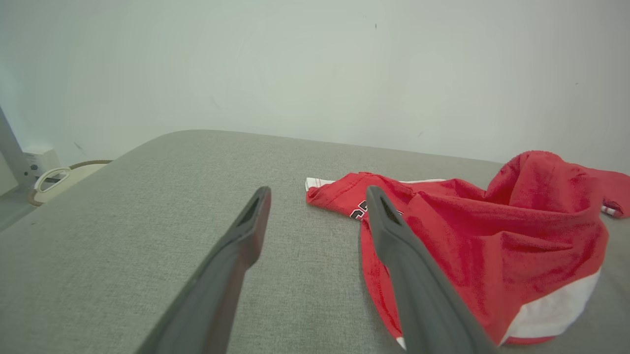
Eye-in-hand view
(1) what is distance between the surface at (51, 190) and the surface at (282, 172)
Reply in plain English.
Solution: The direct distance between the surface at (51, 190) and the surface at (282, 172) works out to 704 mm.
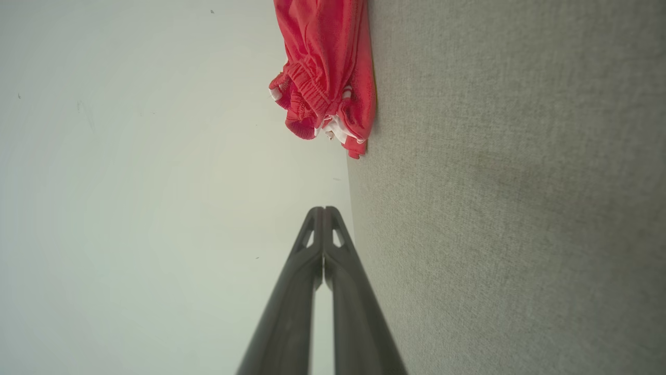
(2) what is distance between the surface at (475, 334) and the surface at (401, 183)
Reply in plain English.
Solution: The direct distance between the surface at (475, 334) and the surface at (401, 183) works out to 103 mm.
